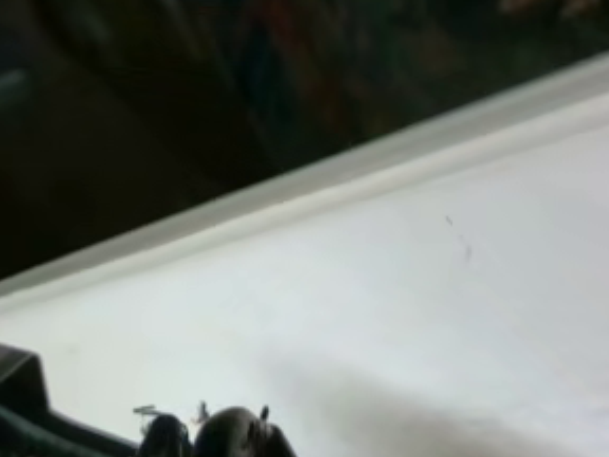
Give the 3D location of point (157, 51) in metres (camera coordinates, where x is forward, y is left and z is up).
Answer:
(1.379, 0.301, 0.361)

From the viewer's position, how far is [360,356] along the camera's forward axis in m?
0.582

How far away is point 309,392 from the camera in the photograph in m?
0.629

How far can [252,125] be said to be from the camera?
61.92 inches

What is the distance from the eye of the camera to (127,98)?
1.277 m

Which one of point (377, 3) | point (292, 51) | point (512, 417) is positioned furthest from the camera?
point (377, 3)

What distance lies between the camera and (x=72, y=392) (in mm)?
800

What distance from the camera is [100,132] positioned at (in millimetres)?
1201

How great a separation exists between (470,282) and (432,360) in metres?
0.083

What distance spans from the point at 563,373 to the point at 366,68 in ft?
5.549

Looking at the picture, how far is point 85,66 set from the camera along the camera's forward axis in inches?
47.81

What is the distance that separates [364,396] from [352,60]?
5.210 feet

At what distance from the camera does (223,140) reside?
1.472 metres

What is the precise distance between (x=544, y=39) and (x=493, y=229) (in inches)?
75.81

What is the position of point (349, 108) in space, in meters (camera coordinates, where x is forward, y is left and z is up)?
(1.960, -0.121, 0.334)

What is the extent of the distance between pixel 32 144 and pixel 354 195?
74.9 centimetres

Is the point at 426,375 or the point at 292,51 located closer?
the point at 426,375

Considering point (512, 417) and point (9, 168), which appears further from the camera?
point (9, 168)

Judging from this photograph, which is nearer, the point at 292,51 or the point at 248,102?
the point at 248,102

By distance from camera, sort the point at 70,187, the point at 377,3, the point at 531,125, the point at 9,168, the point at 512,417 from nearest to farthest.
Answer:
the point at 531,125, the point at 512,417, the point at 9,168, the point at 70,187, the point at 377,3

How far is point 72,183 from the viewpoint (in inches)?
44.08

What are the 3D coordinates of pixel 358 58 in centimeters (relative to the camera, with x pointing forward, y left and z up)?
(208.2, -15.3, 50.4)

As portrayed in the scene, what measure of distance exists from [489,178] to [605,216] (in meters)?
0.071
